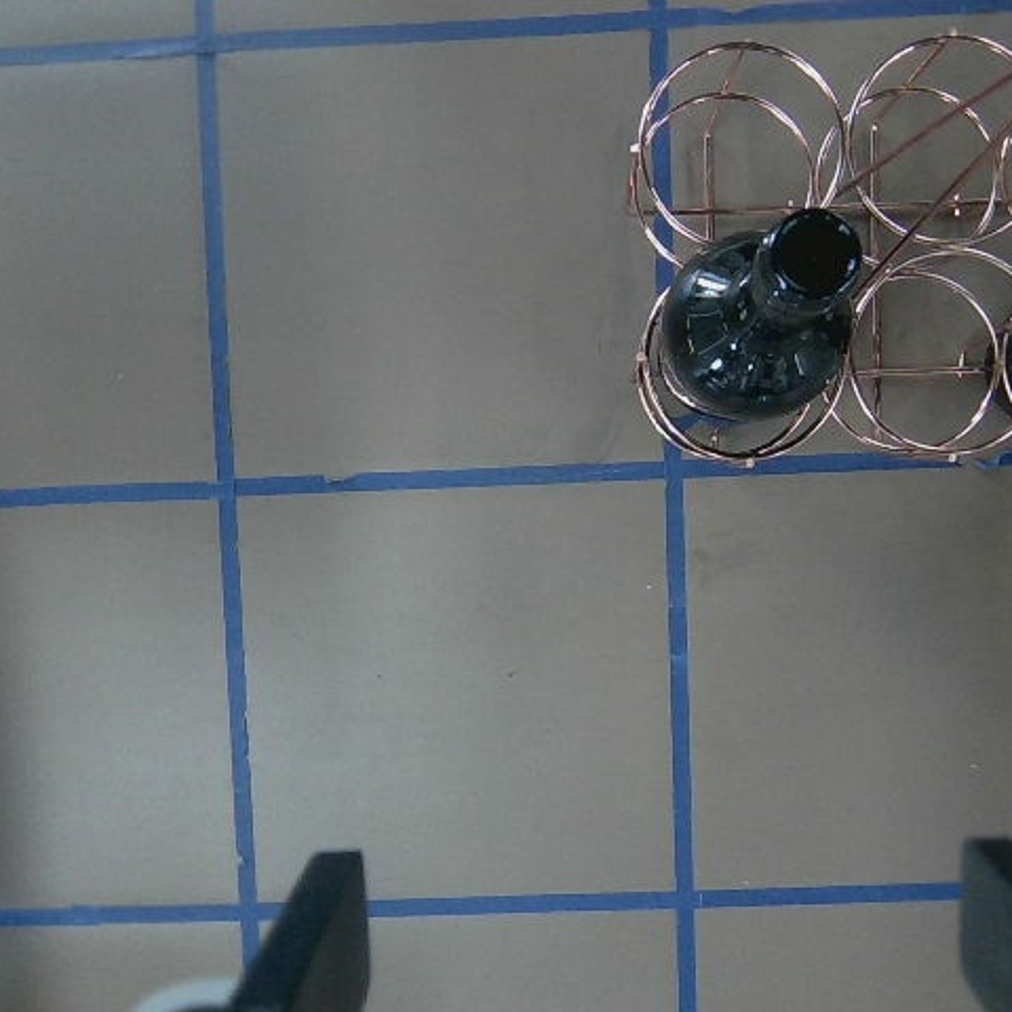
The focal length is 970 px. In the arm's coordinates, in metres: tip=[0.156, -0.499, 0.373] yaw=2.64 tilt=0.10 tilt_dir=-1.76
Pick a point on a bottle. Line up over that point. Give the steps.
Bottle: at (764, 275)
Where the gripper would land: (630, 612)
Offset right in the picture ≈ 0.036 m
Offset up in the picture ≈ 0.124 m
Picture right, in the arm's axes = (cos(yaw), sin(yaw)) = (cos(2.64), sin(2.64)) = (-0.877, 0.481)
Picture up, in the arm's axes = (-sin(yaw), cos(yaw)) = (-0.481, -0.877)
Move = offset right × picture right + offset up × picture up = 0.036 × (-0.877, 0.481) + 0.124 × (-0.481, -0.877) = (-0.091, -0.091) m
Target = tip + move = (0.156, -0.499) + (-0.091, -0.091) = (0.065, -0.590) m
Distance to move = √((-0.091)² + (-0.091)²) = 0.129 m
Already lined up (within 0.02 m)? 0.129 ≥ 0.02, so no
